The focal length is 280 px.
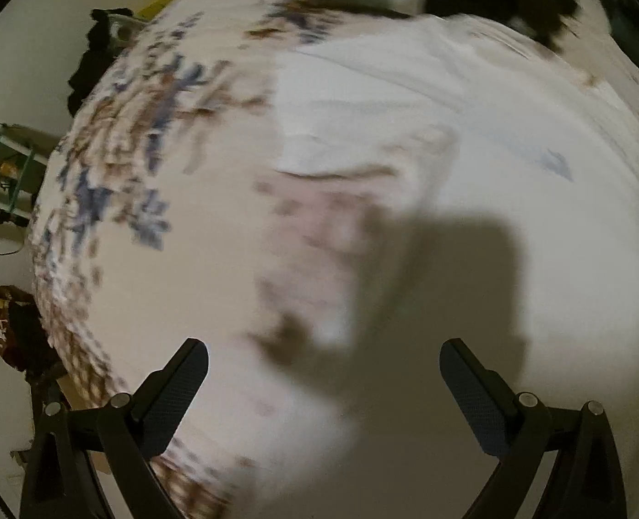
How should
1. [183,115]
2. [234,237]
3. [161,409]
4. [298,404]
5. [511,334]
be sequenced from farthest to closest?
[183,115], [234,237], [298,404], [511,334], [161,409]

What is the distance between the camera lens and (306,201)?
0.185 m

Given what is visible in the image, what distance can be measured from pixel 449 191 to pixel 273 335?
0.483 ft

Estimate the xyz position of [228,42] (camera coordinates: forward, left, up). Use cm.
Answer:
(25.1, 11.1, 26.4)

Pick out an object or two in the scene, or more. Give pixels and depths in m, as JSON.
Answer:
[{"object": "floral bedspread", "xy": [152, 203], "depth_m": 0.224}, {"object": "white T-shirt", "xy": [480, 167], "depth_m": 0.161}]

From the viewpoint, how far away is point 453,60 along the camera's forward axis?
0.594ft

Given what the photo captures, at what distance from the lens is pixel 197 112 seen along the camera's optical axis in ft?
0.764

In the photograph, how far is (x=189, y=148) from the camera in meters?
0.224

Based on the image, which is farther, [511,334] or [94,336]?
[94,336]

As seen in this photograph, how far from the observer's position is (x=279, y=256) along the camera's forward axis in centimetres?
18.3

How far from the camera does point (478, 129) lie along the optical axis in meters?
0.166

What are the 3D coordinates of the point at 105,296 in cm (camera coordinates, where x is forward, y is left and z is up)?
(22.2, 21.7, -3.8)

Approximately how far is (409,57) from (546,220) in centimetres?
17.5

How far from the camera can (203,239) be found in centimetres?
20.0

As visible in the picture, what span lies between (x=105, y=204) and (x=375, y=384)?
0.327 m

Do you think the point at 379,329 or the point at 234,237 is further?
the point at 234,237

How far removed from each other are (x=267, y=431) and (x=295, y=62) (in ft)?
1.006

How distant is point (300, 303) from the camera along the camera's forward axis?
0.174 metres
